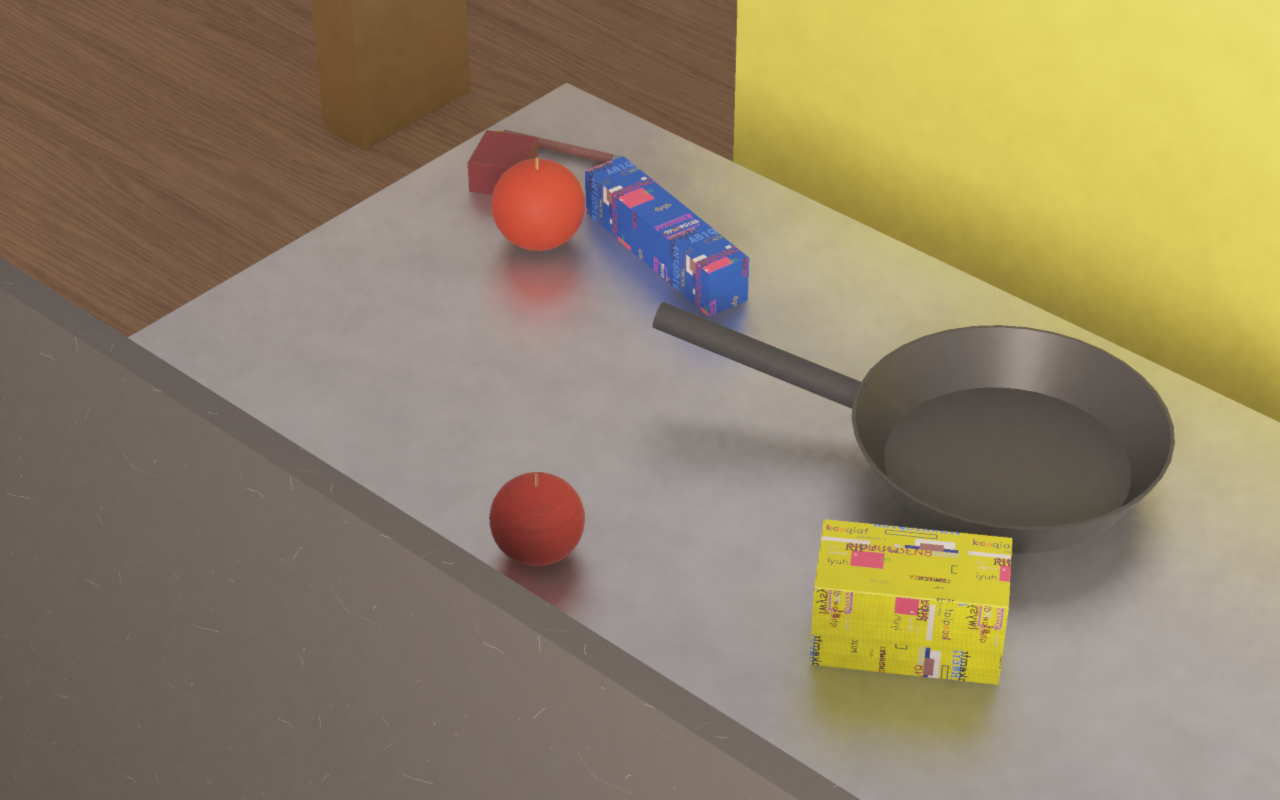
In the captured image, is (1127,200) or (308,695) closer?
(308,695)

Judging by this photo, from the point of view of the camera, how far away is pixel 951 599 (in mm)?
1626

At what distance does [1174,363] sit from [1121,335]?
0.195ft

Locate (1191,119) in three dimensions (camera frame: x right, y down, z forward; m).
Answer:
(0.486, -0.247, 2.141)

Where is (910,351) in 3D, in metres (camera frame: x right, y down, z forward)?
(0.210, -0.038, 1.890)

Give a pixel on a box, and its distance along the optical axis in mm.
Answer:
[911, 601], 1629 mm

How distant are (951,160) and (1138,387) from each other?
0.558 meters

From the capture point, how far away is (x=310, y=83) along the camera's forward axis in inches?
138.83

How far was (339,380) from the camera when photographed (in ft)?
6.326

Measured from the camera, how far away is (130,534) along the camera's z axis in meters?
1.546

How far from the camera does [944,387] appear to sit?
1906 millimetres

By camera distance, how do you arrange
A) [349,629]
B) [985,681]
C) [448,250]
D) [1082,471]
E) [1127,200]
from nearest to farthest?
[349,629], [985,681], [1082,471], [448,250], [1127,200]

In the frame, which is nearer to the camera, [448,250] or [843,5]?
[448,250]

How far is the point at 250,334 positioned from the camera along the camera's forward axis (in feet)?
6.479

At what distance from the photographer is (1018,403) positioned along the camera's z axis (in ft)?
6.228

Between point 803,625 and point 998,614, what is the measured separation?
0.153 m

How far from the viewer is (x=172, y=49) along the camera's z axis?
3.601 meters

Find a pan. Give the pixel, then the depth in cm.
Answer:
[987, 426], 187.6 cm

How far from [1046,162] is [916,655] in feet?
2.498
